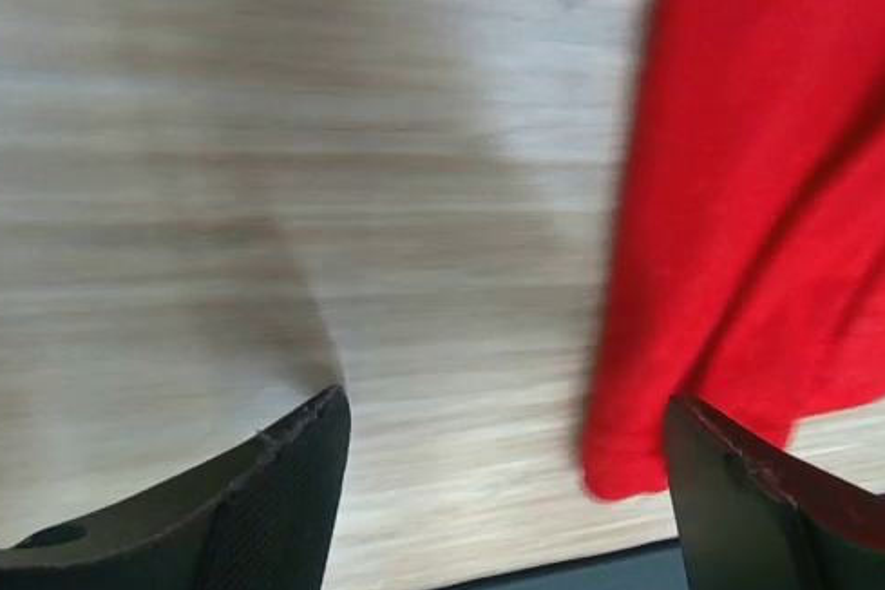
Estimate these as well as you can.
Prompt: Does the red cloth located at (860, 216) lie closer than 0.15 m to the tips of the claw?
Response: Yep.

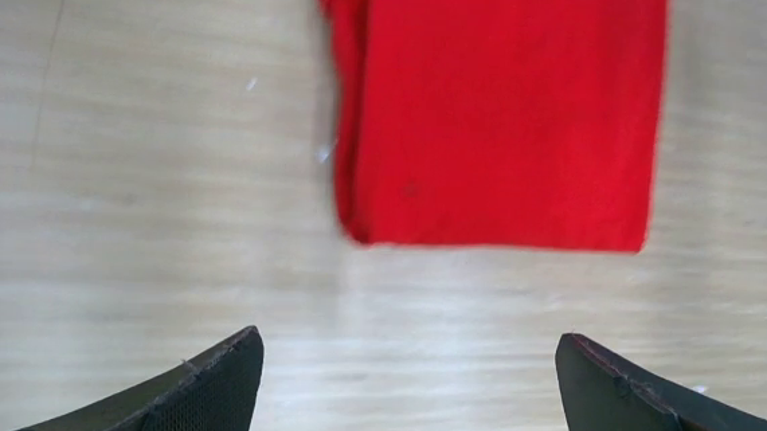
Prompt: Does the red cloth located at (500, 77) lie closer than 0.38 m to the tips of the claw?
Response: Yep.

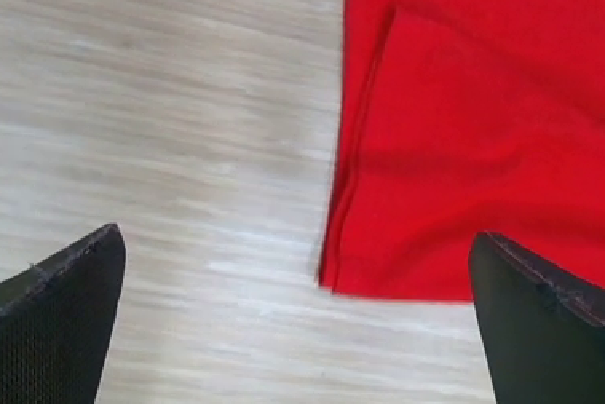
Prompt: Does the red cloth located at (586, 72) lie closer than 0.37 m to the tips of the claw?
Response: Yep.

